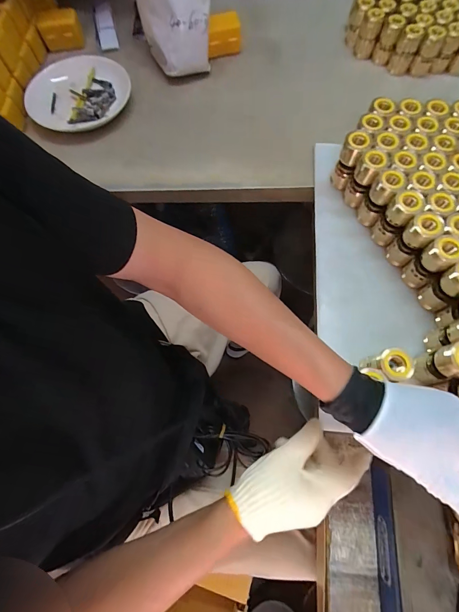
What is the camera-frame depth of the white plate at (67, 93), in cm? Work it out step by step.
Opposite edges: (23, 95), (130, 94)
True span across the view ~ 21.7 cm
Apparent span = sqrt((130 - 23)**2 + (95 - 94)**2) = 107 px
Focal length ~ 310 px
Distance = focal length * true span / apparent span = 310 * 21.7 / 107 = 62.9 cm
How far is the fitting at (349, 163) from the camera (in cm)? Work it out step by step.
Opposite edges: (365, 131), (332, 184)
True span across the view ~ 10.3 cm
Apparent span = sqrt((365 - 332)**2 + (184 - 131)**2) = 62 px
Distance = focal length * true span / apparent span = 310 * 10.3 / 62 = 51.5 cm
